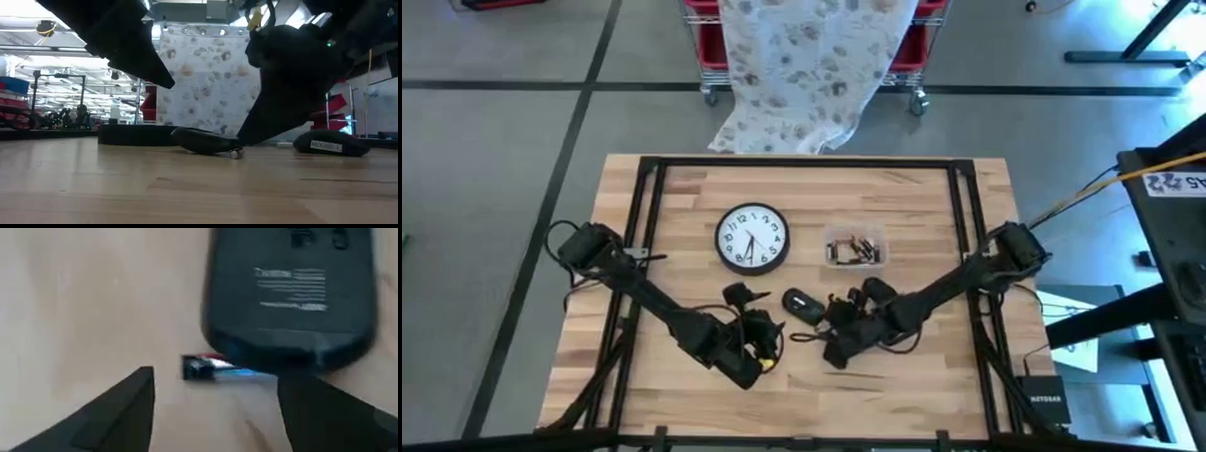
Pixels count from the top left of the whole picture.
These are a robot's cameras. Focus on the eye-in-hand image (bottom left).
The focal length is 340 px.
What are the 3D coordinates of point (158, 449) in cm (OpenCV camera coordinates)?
(-1.5, 4.1, 12.9)

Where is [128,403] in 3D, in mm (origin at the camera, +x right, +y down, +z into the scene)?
(-15, 14, 74)

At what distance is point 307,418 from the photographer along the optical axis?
0.288 ft

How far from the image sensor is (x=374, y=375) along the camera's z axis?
0.406ft

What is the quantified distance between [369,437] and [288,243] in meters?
0.076

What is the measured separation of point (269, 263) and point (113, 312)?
0.237ft

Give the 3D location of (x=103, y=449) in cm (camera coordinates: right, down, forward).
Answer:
(-1.6, 1.9, 5.8)

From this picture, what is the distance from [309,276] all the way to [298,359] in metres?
0.029

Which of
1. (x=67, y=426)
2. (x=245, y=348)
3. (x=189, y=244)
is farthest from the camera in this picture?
(x=189, y=244)

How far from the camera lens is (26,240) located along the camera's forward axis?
173 millimetres

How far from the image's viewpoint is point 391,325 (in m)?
0.129

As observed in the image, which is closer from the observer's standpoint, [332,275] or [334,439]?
[334,439]

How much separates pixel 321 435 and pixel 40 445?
0.200 ft

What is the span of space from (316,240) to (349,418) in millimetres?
70

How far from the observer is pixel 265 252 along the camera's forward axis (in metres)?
0.119

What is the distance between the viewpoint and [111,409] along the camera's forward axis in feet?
0.238

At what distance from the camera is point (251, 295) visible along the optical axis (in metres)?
0.115

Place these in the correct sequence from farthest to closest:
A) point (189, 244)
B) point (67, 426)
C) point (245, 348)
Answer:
point (189, 244)
point (245, 348)
point (67, 426)

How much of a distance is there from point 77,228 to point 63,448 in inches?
5.61

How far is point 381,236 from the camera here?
0.464ft

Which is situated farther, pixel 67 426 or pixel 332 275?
pixel 332 275

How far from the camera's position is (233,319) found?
0.113 metres

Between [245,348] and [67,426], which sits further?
[245,348]
